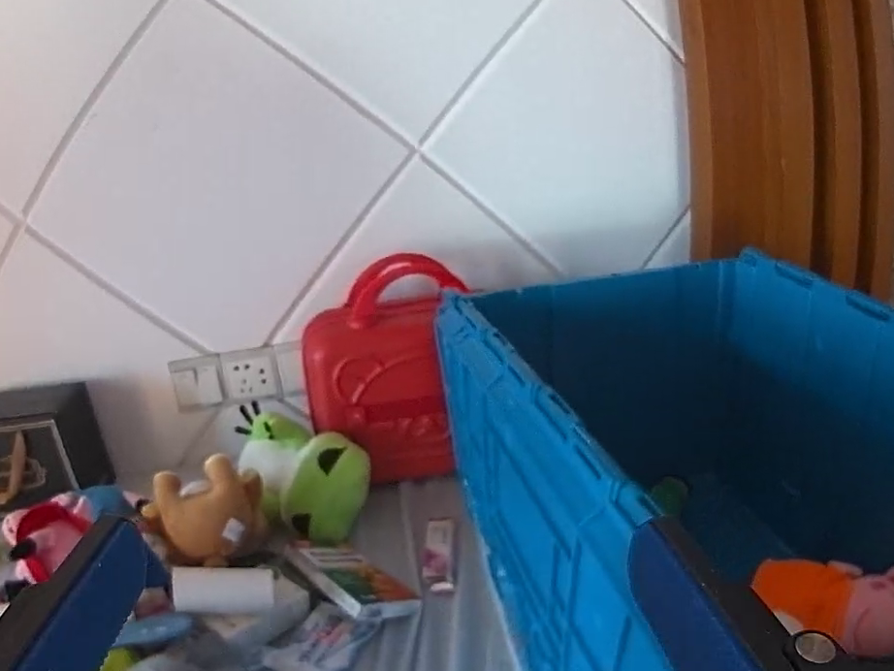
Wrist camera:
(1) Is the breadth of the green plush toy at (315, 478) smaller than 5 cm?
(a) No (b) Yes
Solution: (a) No
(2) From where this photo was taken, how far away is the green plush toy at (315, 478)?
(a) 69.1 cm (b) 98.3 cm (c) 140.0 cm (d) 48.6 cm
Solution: (a) 69.1 cm
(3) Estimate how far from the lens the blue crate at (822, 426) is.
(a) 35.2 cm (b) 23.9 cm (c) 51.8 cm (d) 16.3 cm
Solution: (c) 51.8 cm
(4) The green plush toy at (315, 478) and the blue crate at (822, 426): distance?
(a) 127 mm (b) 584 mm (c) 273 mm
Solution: (b) 584 mm
